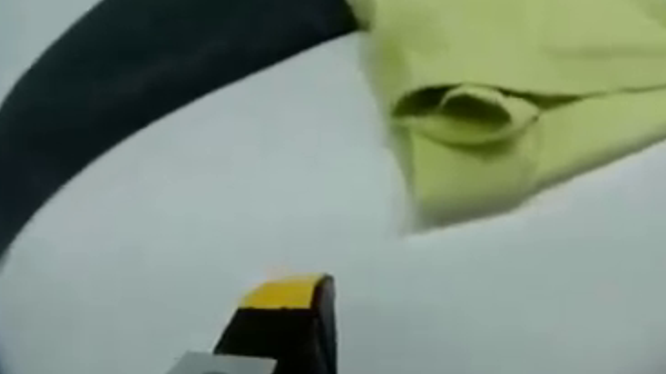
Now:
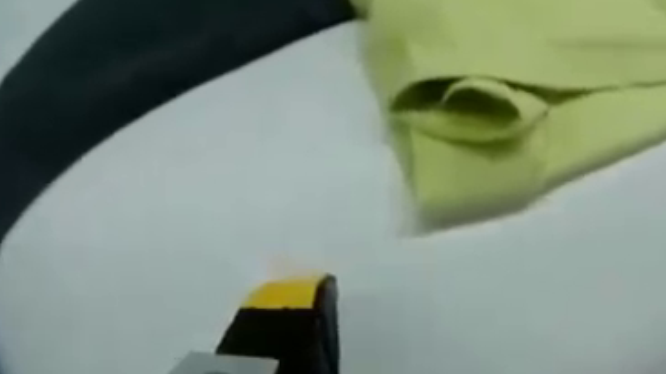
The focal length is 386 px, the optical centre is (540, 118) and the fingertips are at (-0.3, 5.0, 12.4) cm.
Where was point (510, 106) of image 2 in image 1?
[501, 111]
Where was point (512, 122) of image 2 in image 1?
[504, 126]
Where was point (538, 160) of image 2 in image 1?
[529, 162]
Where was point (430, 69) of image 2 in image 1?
[428, 77]
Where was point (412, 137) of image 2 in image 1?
[413, 140]
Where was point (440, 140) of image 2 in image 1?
[438, 143]
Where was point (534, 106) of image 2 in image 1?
[525, 111]
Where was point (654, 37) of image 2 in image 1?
[645, 44]
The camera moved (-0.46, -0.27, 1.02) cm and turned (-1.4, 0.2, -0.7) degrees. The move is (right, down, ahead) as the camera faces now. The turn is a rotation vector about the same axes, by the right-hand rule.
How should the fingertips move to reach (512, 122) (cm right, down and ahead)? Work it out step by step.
In image 1: (504, 126)
Lens distortion: small
Without the rotation = (504, 126) rotated by (1.4, -0.2, 0.7) degrees = (503, 116)
Parallax in x = 503 - 512 = -9 px, too small to triangulate
Depth ≈ 15.8 cm
Right of the camera = (x - centre x) × depth / focal length = (512 - 540) × 15.8 / 386 = -1.1 cm
Down from the camera = (y - centre y) × depth / focal length = (122 - 118) × 15.8 / 386 = 0.2 cm
Offset = (right, down, depth) - fingertips = (-1.1, 0.2, 15.8) - (-0.3, 5.0, 12.4) = (-0.8, -4.8, 3.4) cm
Would closing now pinch that exact spot? no
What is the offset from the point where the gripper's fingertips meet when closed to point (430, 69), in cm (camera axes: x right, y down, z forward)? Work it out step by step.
In image 1: (428, 77)
Lens distortion: small
Without the rotation = (428, 77) rotated by (1.4, -0.2, 0.7) degrees = (427, 66)
Parallax in x = 427 - 430 = -3 px, too small to triangulate
Depth ≈ 14.9 cm
Right of the camera ≈ -4.4 cm
Down from the camera ≈ -2.0 cm
Offset = (right, down, depth) - fingertips = (-4.4, -2.0, 14.9) - (-0.3, 5.0, 12.4) = (-4.1, -7.0, 2.5) cm
Would closing now pinch that exact spot? no
